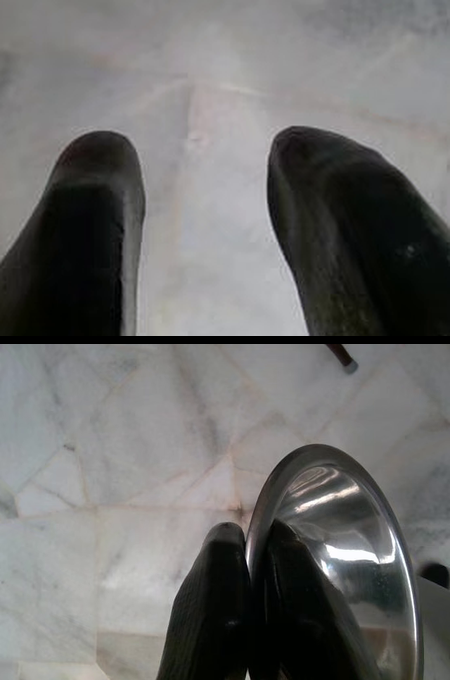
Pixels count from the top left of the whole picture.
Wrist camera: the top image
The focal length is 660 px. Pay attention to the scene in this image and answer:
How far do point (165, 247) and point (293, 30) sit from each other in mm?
264

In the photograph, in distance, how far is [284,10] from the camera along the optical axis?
68.8 centimetres

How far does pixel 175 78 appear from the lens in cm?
67.0

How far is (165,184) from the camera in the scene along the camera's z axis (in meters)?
0.67

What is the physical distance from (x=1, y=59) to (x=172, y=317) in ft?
1.04

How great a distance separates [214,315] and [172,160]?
0.16 meters

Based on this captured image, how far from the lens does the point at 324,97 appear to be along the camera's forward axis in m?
0.70

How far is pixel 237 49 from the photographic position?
2.233ft

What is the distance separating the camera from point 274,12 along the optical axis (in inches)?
27.02

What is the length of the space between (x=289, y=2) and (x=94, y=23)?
20.6 cm

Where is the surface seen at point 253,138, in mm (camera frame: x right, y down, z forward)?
(28, -32, 687)

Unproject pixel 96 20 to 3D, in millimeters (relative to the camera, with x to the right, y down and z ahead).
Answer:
(-132, -153, 653)

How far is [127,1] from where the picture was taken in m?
0.66

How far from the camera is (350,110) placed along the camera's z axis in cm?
70.4

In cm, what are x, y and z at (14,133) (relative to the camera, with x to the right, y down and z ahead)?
(-21.5, -3.5, 64.2)

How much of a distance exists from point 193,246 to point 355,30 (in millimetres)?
285

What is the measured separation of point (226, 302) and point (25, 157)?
0.25 m

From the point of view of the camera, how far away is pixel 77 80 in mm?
652
